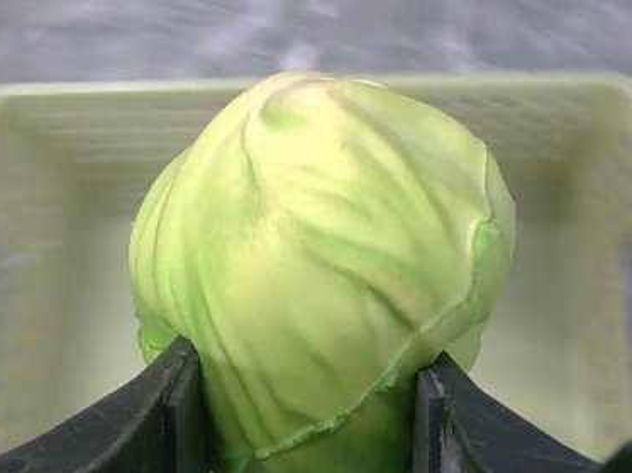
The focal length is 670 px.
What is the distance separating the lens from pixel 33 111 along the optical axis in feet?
0.998

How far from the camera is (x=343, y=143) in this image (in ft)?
0.404

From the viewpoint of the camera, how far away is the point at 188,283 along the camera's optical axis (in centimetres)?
12.5

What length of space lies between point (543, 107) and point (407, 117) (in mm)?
198

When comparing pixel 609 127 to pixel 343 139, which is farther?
pixel 609 127

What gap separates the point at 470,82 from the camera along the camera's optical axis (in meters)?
0.298

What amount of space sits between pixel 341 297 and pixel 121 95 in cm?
21.3

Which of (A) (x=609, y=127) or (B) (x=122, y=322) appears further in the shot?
(B) (x=122, y=322)

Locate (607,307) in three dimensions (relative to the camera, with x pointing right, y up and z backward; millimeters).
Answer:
(131, -32, -292)

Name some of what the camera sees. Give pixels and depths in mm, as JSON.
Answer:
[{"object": "bumpy light-green ball", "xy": [319, 273], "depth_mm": 115}, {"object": "pale-green basket", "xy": [571, 94], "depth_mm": 294}]

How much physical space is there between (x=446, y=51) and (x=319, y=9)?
0.254ft

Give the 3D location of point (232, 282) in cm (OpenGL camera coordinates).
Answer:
(-1.5, -0.8, -11.9)

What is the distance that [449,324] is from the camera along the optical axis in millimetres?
119

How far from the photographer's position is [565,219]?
33.6 centimetres

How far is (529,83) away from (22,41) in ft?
0.961

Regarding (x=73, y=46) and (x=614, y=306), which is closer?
(x=614, y=306)

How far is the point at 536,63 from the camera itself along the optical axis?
363mm

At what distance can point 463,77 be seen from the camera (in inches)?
11.74
